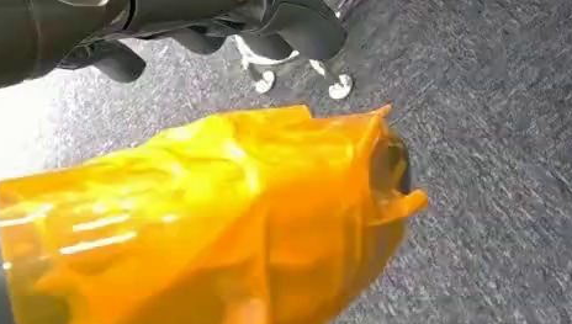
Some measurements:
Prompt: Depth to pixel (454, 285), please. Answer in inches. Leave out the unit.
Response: 28.5

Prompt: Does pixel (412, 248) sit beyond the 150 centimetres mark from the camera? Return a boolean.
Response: false

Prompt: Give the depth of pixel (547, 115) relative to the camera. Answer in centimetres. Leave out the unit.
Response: 72.4

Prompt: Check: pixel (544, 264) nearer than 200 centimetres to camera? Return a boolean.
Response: true

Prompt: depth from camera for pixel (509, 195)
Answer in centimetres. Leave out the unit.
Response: 71.8

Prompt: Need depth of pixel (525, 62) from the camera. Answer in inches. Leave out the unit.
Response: 30.3

